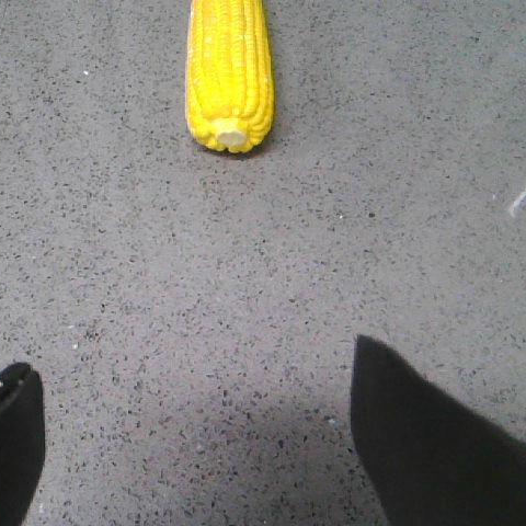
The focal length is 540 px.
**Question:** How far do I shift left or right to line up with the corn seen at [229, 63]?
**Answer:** About 1.7 cm right, I think.

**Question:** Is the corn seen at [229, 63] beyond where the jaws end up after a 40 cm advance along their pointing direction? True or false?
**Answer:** False.

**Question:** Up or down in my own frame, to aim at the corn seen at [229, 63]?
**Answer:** Up, in the image.

